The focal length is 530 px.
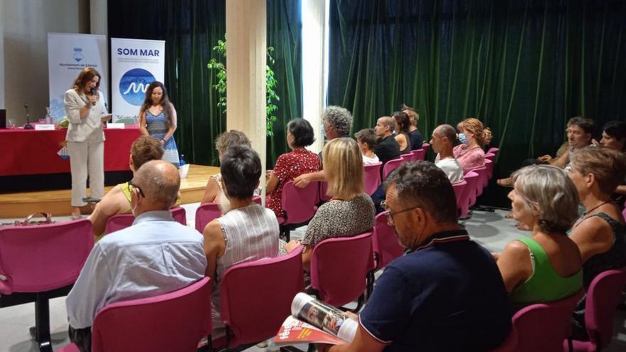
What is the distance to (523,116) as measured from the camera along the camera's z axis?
7266 millimetres

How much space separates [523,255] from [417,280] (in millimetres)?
634

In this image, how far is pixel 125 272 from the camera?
1.88m

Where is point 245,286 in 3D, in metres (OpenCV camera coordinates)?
(-0.28, 0.45, 2.15)

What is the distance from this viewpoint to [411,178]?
158cm

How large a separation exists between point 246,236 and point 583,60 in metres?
6.07

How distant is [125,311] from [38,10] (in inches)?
382

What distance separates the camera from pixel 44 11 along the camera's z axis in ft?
32.0

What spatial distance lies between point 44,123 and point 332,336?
6871 mm

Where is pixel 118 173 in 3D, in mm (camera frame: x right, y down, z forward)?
(-2739, -30, 7441)

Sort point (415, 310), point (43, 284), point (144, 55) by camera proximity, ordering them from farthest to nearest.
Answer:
point (144, 55), point (43, 284), point (415, 310)

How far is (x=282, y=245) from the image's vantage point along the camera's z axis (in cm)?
271

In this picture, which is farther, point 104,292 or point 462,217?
point 462,217

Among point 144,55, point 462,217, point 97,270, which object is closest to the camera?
point 97,270

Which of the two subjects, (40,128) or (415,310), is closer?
(415,310)

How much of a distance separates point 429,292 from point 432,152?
21.9 ft

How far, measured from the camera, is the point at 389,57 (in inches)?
320

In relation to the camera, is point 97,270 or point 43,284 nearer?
point 97,270

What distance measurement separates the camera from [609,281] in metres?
2.12

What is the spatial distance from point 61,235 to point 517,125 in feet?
20.5

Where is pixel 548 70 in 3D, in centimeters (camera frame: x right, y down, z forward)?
(314, -140, 705)

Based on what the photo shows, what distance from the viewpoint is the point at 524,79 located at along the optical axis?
722 centimetres

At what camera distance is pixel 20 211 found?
621 centimetres
